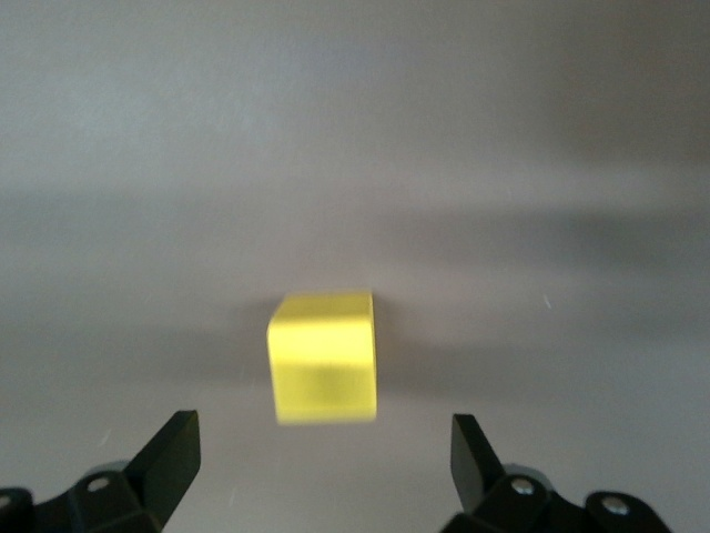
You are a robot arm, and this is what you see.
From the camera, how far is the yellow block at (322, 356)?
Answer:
0.203 metres.
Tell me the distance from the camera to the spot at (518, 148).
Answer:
0.222 metres.
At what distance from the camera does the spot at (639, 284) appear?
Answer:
0.238 metres.
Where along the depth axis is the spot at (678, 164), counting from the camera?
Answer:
0.223 metres.
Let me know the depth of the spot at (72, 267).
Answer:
0.242 metres.
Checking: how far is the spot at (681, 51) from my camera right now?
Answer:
0.210 metres.
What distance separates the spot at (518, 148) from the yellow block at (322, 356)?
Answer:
0.146 metres.
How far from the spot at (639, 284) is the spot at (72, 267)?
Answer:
0.320 metres.
